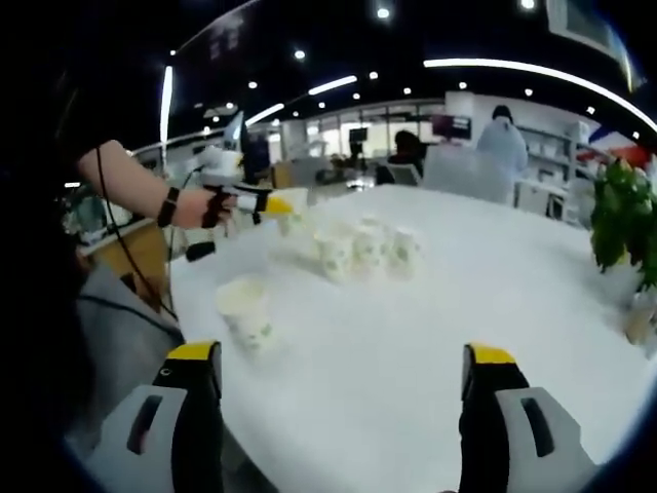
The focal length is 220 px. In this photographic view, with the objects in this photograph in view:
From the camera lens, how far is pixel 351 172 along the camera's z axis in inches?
207.79

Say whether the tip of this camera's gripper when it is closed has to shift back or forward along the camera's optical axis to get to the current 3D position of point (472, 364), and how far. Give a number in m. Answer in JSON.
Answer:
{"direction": "back", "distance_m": 0.051}

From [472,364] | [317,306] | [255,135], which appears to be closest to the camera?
[472,364]

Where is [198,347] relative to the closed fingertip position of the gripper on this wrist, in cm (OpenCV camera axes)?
(-7.9, -0.8, -4.6)

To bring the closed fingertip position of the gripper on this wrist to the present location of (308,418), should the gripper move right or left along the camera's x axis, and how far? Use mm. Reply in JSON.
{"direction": "left", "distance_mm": 43}

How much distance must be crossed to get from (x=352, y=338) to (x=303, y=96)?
5.572 m

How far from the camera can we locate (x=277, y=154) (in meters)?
5.172

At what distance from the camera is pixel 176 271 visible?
1.498 ft

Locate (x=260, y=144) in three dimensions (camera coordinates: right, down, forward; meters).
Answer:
(-2.089, -2.781, 4.983)

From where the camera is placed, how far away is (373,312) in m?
0.312

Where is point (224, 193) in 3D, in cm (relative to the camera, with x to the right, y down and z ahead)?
(-19.6, -9.6, 32.4)

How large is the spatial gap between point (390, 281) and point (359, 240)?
9.1cm

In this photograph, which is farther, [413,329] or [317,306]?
[317,306]

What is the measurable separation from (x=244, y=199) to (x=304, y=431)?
13.32 inches

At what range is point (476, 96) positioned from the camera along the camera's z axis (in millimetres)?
3088

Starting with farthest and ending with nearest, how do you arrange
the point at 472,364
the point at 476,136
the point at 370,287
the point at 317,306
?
the point at 476,136 > the point at 370,287 > the point at 317,306 > the point at 472,364

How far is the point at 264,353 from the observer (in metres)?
0.248

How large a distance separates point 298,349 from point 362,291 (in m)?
0.152

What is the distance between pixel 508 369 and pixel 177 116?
20.173ft

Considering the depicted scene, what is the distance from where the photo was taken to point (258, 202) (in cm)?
34.1

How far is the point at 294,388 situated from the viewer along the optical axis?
0.203 m

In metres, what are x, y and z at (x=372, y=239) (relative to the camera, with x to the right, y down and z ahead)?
(0.055, -0.017, 0.368)

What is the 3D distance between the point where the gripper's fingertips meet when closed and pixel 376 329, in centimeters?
16.5

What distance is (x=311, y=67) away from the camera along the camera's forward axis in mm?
3078

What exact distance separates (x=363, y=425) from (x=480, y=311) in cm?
24.2

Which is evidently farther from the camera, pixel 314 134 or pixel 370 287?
pixel 314 134

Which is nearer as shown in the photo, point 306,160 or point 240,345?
point 240,345
